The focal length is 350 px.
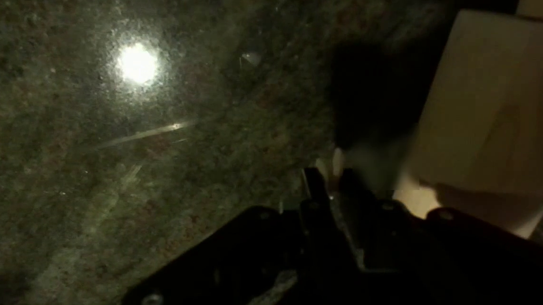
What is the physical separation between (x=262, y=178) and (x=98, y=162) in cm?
10.4

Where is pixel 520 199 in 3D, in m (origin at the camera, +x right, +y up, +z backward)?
(0.101, -0.019, -0.144)

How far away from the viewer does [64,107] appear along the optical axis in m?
0.202

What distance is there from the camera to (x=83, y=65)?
0.622 feet

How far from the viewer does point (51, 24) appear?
0.180 m

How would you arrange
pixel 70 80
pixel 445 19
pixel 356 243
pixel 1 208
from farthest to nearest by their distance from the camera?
1. pixel 1 208
2. pixel 70 80
3. pixel 445 19
4. pixel 356 243

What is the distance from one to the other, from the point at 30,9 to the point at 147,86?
2.61 inches

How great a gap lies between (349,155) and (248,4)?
0.101 m

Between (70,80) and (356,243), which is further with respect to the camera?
(70,80)

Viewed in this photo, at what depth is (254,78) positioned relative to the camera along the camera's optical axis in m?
0.190

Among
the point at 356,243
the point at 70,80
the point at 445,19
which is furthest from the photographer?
the point at 70,80

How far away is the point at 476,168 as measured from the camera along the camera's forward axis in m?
0.142

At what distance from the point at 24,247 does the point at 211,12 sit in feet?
0.739

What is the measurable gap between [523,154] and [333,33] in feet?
0.325

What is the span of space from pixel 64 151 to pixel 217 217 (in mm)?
105

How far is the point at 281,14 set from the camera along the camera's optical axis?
175 millimetres

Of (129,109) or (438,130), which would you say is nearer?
(438,130)

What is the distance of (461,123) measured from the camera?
0.467ft

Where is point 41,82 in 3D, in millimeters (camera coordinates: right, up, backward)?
(-129, 39, -194)

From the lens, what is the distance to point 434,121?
0.156 metres

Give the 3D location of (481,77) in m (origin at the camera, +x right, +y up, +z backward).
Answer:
(0.080, 0.028, -0.134)

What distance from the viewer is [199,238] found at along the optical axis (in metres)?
0.245

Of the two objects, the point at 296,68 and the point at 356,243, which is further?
the point at 296,68
